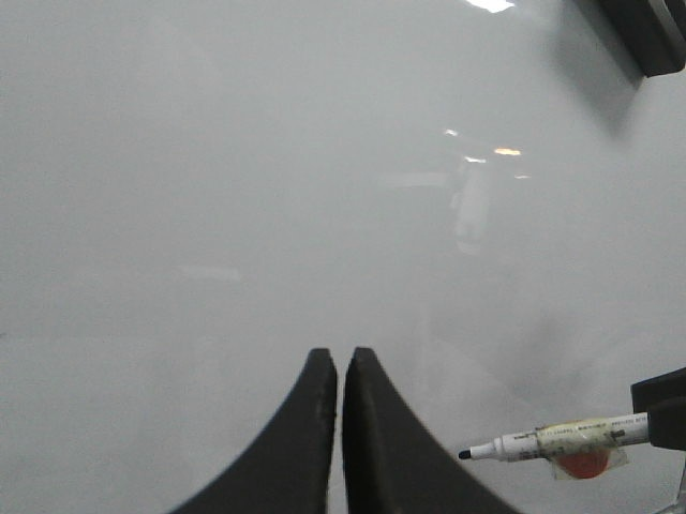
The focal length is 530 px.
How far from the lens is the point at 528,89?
32.6 cm

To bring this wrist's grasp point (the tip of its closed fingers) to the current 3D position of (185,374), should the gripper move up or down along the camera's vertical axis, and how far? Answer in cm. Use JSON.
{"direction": "down", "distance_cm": 2.3}

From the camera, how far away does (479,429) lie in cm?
34.0

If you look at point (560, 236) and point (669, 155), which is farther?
point (669, 155)

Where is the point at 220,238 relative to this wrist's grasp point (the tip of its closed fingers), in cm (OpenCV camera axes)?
(-5.0, -3.2, 10.0)

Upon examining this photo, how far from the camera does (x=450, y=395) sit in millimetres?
317

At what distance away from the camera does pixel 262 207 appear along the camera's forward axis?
0.226 m

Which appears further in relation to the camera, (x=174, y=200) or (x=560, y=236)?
(x=560, y=236)

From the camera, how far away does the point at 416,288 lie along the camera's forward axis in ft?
0.941

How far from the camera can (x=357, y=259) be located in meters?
0.260

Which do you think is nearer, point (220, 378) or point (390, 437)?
point (390, 437)

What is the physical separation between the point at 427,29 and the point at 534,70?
0.090 meters

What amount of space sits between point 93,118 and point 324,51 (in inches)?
4.16

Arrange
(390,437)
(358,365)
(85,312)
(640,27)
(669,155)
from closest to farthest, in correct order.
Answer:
(390,437) < (358,365) < (85,312) < (640,27) < (669,155)

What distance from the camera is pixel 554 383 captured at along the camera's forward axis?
15.15 inches

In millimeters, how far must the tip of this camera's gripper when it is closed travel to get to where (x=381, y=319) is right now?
159

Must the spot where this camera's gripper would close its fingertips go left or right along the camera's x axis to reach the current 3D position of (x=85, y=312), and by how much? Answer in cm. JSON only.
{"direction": "left", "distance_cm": 9.1}

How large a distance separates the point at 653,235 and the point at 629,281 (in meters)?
0.047

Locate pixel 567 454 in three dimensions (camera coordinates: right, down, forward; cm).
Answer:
(12.2, 11.9, 29.0)

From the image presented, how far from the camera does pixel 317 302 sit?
0.816ft

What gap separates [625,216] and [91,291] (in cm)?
38.0

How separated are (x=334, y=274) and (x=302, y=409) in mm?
167

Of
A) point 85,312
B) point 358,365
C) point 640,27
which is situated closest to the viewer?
point 358,365

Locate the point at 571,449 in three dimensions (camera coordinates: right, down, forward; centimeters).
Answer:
(12.3, 11.5, 28.8)

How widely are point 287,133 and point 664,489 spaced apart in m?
0.566

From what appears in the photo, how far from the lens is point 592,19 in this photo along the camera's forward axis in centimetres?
35.6

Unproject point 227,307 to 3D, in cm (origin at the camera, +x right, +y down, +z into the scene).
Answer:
(-4.9, 3.0, 22.1)
